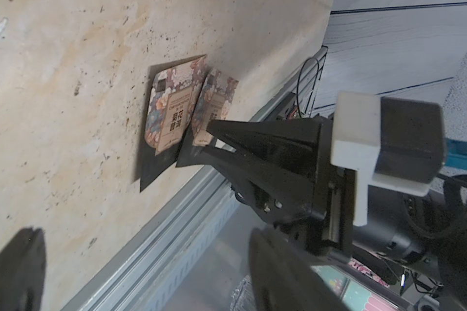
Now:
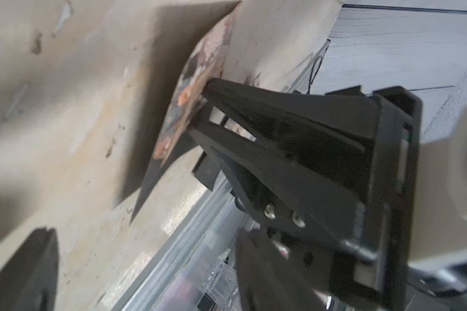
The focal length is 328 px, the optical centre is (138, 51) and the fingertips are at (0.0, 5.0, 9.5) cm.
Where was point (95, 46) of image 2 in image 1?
[52, 3]
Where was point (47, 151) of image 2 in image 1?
[24, 73]
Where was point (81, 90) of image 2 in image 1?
[45, 33]
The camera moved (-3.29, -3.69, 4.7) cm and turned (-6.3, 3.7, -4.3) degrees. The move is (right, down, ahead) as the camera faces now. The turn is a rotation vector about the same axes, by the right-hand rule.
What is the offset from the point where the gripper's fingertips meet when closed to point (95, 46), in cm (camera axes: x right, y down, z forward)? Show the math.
Match in image 1: (52, 3)
Lens distortion: small
Without the rotation = (52, 3) rotated by (6.3, -3.7, 4.3) degrees = (32, -43)
Shift in y = -43 − 46 = -89 px
Pixels from centre = -43 − 51 = -94 px
Depth = (focal length × move down − pixels from centre × move ahead) ÷ shift = (328 × (-3.69) − (-94) × 4.7) ÷ (-89) = (-1210.32 − (-441.8)) ÷ (-89) = -768.52 ÷ (-89) = 8.6 cm
Right of the camera = (x − centre x) × depth ÷ focal length = (95 − 138) × 8.6 ÷ 328 = -1.1 cm
Down from the camera = (y − centre y) × depth ÷ focal length = (46 − 51) × 8.6 ÷ 328 = -0.1 cm
Offset = (right, down, depth) − fingertips = (-1.1, -0.1, 8.6) − (0.0, 5.0, 9.5) = (-1.1, -5.1, -0.9) cm
Between the fingers? no
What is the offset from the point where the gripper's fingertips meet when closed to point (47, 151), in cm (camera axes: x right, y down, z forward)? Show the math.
Match in image 1: (24, 73)
Lens distortion: small
Without the rotation = (24, 73) rotated by (6.3, -3.7, 4.3) degrees = (0, 27)
Shift in y = 27 − 151 = -124 px
Pixels from centre = 27 − 51 = -24 px
Depth = (focal length × move down − pixels from centre × move ahead) ÷ shift = (328 × (-3.69) − (-24) × 4.7) ÷ (-124) = (-1210.32 − (-112.8)) ÷ (-124) = -1097.52 ÷ (-124) = 8.9 cm
Right of the camera ≈ -2.5 cm
Down from the camera ≈ 2.5 cm
Offset = (right, down, depth) − fingertips = (-2.5, 2.5, 8.9) − (0.0, 5.0, 9.5) = (-2.5, -2.5, -0.6) cm
Between the fingers? no
